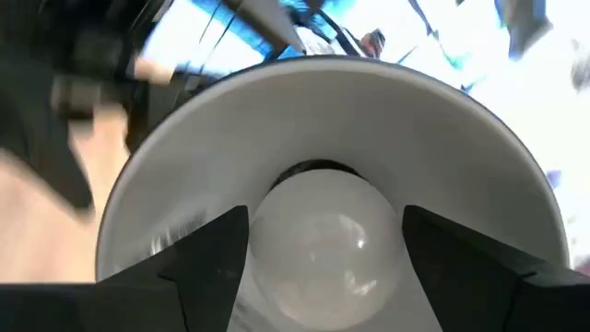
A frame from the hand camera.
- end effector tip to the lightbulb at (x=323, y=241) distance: 1.0 centimetres
